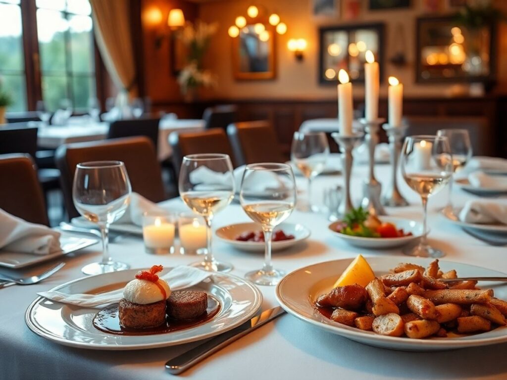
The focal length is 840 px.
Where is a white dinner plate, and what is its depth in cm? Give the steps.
Location: (93, 339)
Edge pixels: (25, 320), (260, 304)
Span in pixels = sqrt((260 - 25)**2 + (320 - 304)**2) = 236 px
True span ~ 27.8 cm
Depth = focal length * true span / span in pixels = 840 * 27.8 / 236 = 98.9 cm
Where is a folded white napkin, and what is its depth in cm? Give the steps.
Location: (114, 296)
Edge pixels: (38, 294), (212, 273)
Span in pixels = sqrt((212 - 38)**2 + (294 - 273)**2) = 175 px
True span ~ 21.8 cm
Depth = focal length * true span / span in pixels = 840 * 21.8 / 175 = 104.6 cm
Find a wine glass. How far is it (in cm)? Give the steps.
Location: (426, 176)
Edge pixels: (424, 257), (426, 136)
Span in pixels = sqrt((426 - 424)**2 + (257 - 136)**2) = 121 px
True span ~ 18.8 cm
Depth = focal length * true span / span in pixels = 840 * 18.8 / 121 = 130.5 cm
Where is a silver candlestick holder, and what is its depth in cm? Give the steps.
Location: (372, 181)
Edge pixels: (371, 120), (373, 214)
Span in pixels = sqrt((373 - 371)**2 + (214 - 120)**2) = 94 px
True span ~ 18.2 cm
Depth = focal length * true span / span in pixels = 840 * 18.2 / 94 = 162.6 cm
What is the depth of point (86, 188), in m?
1.208
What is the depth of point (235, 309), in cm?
101.1
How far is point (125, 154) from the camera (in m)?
1.918
